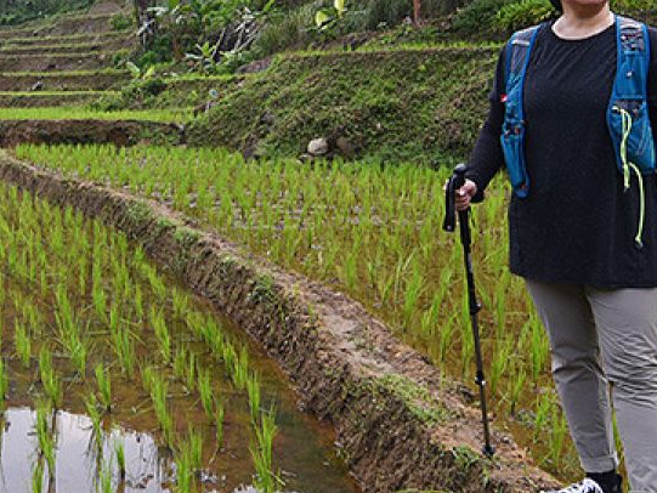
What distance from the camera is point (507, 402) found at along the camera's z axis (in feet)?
8.92

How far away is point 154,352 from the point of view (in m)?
3.71

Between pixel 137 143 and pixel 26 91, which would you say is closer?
pixel 137 143

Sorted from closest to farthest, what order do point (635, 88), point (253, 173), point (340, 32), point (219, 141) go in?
point (635, 88)
point (253, 173)
point (219, 141)
point (340, 32)

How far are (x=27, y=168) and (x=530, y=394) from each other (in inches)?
296

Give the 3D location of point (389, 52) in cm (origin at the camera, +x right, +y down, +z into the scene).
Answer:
(74, -232, 1061)

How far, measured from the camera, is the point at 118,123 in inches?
503

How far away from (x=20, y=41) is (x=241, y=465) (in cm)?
2798

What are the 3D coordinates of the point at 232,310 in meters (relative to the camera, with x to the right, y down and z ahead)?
(-0.48, 0.33, 4.40)

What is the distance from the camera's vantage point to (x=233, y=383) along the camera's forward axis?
3353 millimetres

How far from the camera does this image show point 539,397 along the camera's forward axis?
273 cm

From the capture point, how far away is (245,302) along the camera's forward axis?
14.0ft

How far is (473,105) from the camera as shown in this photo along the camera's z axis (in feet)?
29.2

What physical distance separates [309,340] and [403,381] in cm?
76

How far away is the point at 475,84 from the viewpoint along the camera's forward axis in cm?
913

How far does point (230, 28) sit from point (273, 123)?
10018 millimetres

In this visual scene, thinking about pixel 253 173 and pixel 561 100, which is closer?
pixel 561 100

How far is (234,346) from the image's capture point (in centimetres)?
386

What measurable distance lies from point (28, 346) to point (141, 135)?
938 centimetres

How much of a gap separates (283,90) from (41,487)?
30.3 feet

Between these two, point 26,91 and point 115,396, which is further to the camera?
point 26,91

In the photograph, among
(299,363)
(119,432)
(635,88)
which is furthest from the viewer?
(299,363)

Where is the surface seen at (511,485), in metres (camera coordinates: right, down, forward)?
(0.43, 0.56, 2.00)
